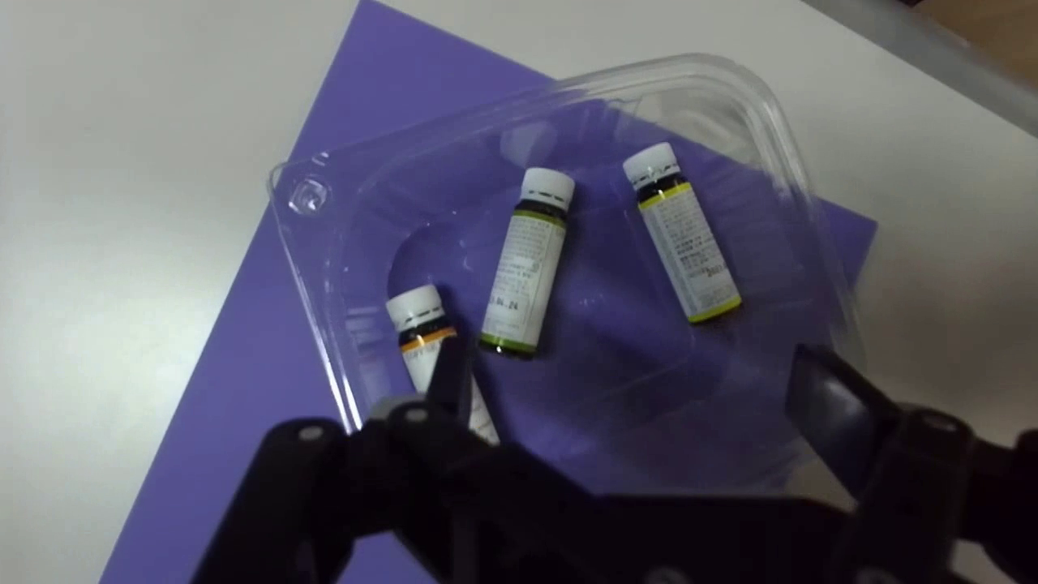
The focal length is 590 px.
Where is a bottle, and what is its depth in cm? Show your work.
Pixel: (671, 213)
Edges: (643, 150), (717, 315)
Apparent span = √((717 − 643)² + (315 − 150)²) = 181 px
Real span ≈ 7.6 cm
Depth = focal length × real span ÷ apparent span = 590 × 7.6 ÷ 181 = 24.8 cm
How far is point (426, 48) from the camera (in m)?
0.267
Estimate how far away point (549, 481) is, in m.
0.090
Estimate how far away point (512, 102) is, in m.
0.268
